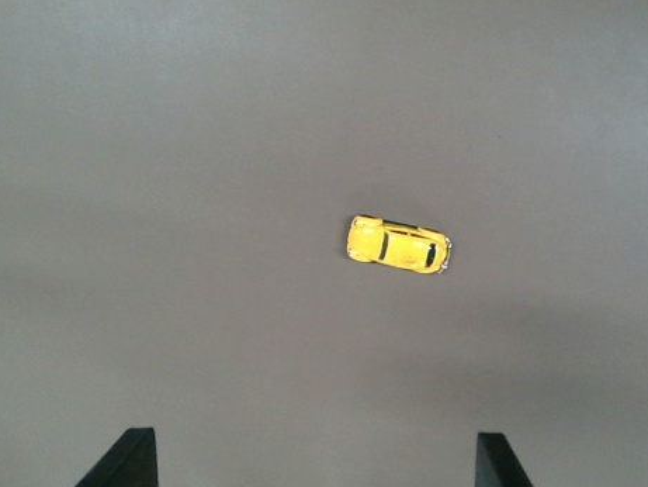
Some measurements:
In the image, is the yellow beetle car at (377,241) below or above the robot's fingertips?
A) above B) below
A
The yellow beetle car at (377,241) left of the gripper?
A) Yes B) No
B
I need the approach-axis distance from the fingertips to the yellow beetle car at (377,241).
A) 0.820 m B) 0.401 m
B
